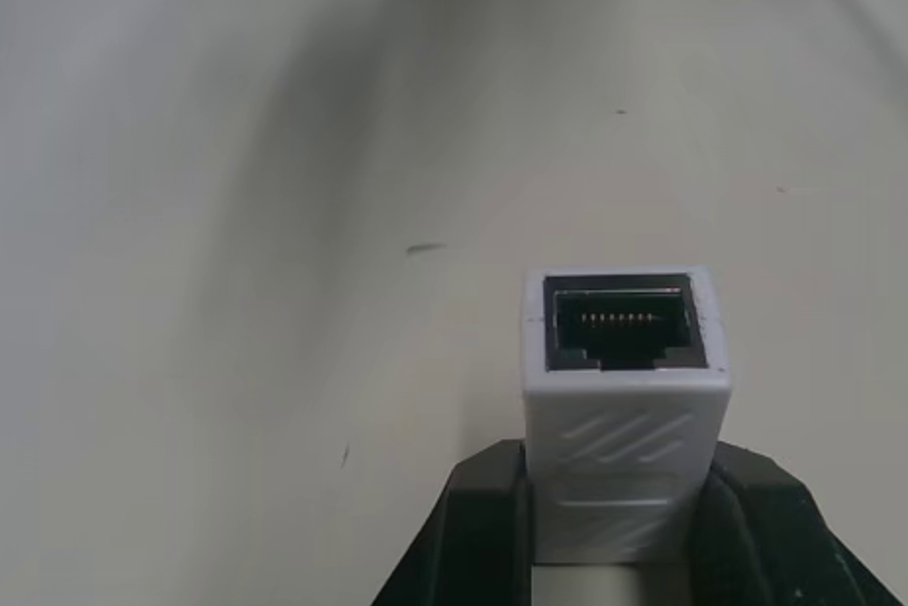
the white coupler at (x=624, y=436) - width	0.020 m
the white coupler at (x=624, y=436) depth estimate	0.080 m
